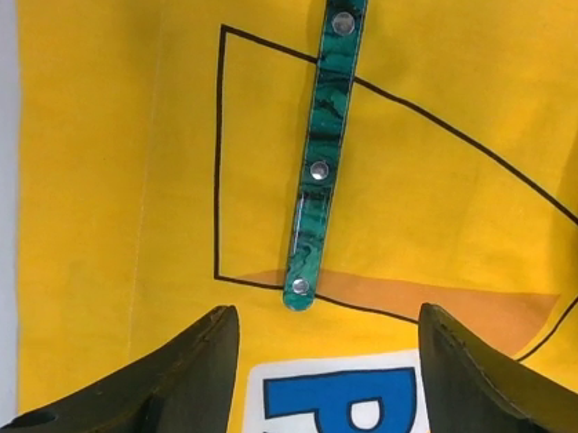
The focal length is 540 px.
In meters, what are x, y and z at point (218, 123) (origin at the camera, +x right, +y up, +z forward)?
(-0.023, 0.031, 0.183)

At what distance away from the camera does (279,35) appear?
0.172 m

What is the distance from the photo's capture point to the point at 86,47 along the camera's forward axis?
0.176 meters

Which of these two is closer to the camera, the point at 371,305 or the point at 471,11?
the point at 471,11

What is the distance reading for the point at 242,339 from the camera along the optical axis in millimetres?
217

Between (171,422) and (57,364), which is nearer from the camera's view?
(171,422)

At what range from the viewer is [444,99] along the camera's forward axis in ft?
0.582

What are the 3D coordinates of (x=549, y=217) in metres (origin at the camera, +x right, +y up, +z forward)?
(0.096, 0.000, 0.192)

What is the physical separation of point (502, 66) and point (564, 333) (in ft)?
0.369

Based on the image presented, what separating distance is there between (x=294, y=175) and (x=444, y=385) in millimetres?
99

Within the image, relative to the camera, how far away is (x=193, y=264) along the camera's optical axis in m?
0.205

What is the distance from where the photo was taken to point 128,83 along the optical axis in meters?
0.180

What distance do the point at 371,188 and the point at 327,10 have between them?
0.061 metres

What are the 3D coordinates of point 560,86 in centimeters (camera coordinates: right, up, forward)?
(8.9, 4.3, 17.4)

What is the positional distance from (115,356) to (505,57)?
0.609 feet

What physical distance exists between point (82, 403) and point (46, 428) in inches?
0.58

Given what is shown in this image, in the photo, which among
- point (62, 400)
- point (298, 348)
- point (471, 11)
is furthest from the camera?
point (298, 348)

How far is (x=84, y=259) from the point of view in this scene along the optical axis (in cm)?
20.6

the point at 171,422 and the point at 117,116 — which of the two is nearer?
the point at 171,422

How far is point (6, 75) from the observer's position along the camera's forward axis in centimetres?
18.1

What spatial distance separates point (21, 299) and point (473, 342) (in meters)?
0.178

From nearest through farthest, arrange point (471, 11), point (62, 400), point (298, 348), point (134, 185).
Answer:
point (62, 400)
point (471, 11)
point (134, 185)
point (298, 348)

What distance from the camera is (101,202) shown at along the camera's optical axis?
0.196 metres
